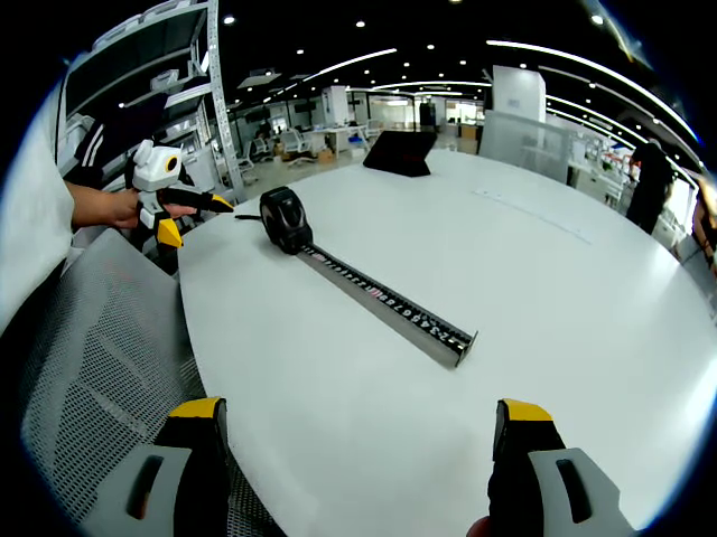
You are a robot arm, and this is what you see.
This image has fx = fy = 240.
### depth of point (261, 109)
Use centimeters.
410.2

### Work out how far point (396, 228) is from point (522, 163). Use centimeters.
104.9

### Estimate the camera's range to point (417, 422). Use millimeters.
137

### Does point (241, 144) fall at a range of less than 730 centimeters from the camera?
yep

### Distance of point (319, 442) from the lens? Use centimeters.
13.1

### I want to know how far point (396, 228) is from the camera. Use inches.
13.2

